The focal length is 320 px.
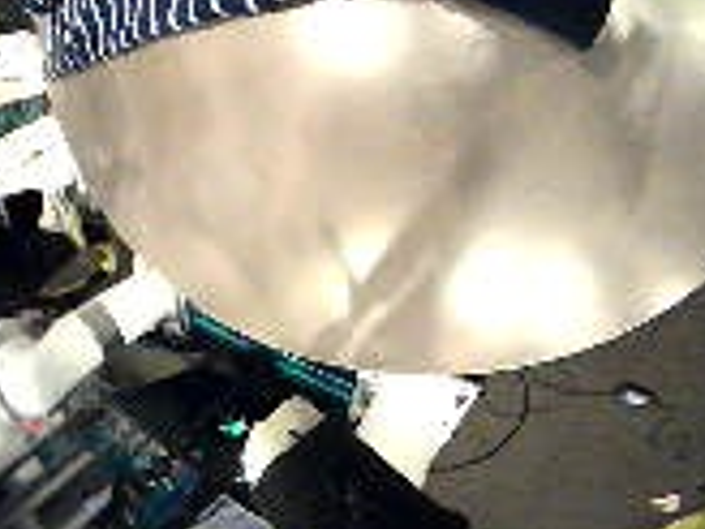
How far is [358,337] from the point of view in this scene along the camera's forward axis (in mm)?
301

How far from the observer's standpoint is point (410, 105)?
18.7cm

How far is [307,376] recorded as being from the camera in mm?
475

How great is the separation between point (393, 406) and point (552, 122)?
31.6 centimetres

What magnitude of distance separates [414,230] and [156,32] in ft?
0.918

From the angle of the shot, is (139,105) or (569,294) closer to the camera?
(569,294)

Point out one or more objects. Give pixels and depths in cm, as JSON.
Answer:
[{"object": "table", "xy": [449, 165], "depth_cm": 19.7}]

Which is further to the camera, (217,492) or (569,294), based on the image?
(217,492)

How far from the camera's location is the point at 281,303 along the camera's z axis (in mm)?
324

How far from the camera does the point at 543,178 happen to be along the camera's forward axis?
0.580 ft

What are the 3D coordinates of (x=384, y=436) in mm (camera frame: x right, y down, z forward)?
(38, 187, 334)

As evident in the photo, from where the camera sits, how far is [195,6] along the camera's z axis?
0.185m

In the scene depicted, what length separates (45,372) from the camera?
0.314m

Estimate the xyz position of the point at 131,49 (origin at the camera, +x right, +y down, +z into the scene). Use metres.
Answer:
(-0.219, -0.217, 0.237)

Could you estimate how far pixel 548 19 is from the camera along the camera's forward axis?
0.387ft

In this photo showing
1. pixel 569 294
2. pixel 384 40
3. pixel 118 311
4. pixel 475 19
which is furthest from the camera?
pixel 118 311

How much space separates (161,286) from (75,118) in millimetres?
304

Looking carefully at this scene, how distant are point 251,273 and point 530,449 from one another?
5.051ft
